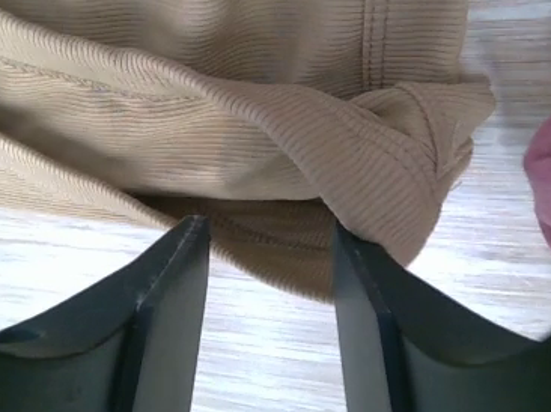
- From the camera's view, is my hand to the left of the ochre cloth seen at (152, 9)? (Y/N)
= N
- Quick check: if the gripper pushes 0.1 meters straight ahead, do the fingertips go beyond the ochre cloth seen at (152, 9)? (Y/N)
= Y
